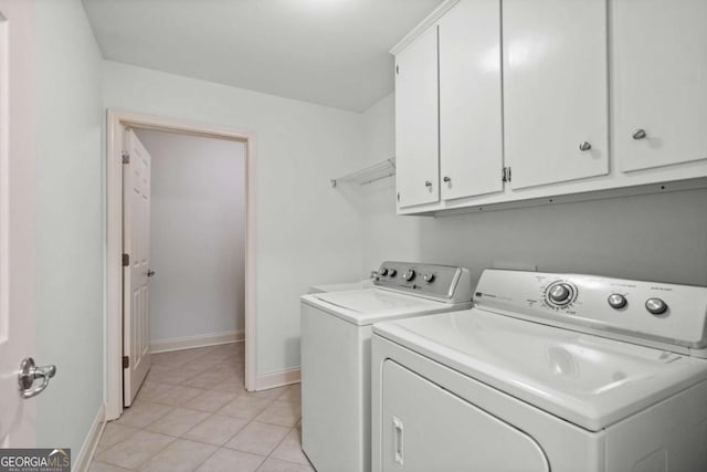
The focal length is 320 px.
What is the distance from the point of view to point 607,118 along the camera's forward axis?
0.98 meters

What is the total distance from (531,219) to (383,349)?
39.4 inches

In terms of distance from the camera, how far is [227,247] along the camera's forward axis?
12.5 feet

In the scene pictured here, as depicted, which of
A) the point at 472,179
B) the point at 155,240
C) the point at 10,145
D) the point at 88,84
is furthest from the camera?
the point at 155,240

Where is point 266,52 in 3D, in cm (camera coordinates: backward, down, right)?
(-205, -117, -55)

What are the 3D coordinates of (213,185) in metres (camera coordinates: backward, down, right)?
(-3.71, -0.58, -1.61)

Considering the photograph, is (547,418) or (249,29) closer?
(547,418)

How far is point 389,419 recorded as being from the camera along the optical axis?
1.09 metres

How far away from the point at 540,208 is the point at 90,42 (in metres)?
2.56

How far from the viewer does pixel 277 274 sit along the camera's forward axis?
2674 mm

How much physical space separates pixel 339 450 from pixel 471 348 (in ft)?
2.74

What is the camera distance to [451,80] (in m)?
1.53

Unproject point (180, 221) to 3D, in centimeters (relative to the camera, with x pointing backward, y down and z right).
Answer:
(-355, -16, -190)

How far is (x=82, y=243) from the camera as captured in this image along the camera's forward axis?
1.63 meters

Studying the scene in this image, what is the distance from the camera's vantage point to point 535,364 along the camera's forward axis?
81 cm

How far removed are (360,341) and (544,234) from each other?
100cm

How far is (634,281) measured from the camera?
3.26ft

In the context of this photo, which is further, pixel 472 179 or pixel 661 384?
pixel 472 179

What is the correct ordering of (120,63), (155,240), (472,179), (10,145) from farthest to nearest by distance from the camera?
(155,240), (120,63), (472,179), (10,145)

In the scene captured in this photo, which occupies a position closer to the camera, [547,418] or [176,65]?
[547,418]

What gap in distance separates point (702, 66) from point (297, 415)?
2481 mm

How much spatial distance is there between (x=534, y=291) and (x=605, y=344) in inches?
12.0

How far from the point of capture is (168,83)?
2.31 metres
